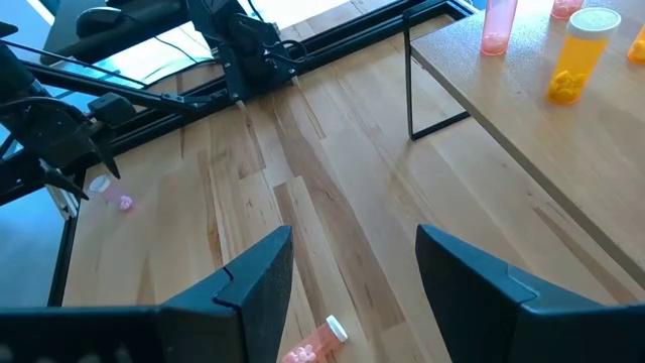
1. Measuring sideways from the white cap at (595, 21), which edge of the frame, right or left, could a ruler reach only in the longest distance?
left
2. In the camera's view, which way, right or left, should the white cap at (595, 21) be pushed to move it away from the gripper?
right
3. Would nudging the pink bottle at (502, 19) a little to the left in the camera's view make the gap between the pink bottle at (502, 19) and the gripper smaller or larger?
smaller
